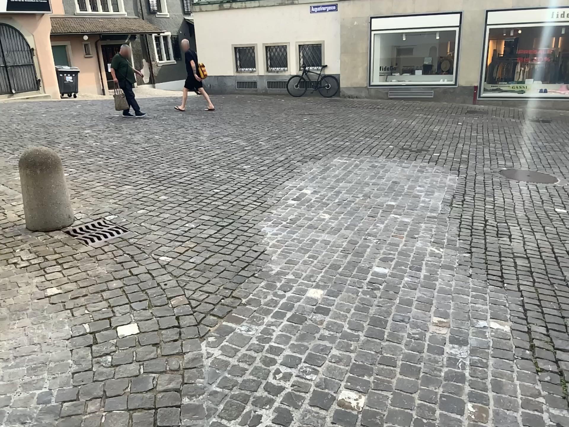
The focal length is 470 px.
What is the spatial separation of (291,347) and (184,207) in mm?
2545

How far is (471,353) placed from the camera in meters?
2.51

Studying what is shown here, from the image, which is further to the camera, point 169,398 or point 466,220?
point 466,220

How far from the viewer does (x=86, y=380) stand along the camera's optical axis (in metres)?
2.20

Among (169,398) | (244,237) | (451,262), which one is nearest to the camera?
(169,398)

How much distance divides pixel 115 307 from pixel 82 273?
0.60 m

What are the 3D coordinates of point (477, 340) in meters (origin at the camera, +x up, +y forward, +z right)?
(-0.70, 2.63, 1.10)

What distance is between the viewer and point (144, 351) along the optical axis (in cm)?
242

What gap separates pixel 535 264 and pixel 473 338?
146 centimetres

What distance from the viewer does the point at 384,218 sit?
4637mm

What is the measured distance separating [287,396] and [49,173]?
2.93 metres

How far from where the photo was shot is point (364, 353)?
2482mm

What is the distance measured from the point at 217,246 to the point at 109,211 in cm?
143

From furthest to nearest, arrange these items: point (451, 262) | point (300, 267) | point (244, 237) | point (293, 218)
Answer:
point (293, 218) → point (244, 237) → point (451, 262) → point (300, 267)

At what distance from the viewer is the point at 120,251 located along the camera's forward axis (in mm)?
3654

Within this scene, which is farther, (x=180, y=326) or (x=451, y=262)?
(x=451, y=262)

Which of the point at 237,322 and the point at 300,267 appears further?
the point at 300,267

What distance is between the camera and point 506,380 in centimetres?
230

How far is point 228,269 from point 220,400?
4.43 ft

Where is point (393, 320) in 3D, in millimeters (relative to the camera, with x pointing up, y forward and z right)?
(-630, 2809, 673)

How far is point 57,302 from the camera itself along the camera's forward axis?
289cm

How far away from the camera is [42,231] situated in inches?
162

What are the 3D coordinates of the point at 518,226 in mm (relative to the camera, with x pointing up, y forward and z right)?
(-128, 4625, 2322)
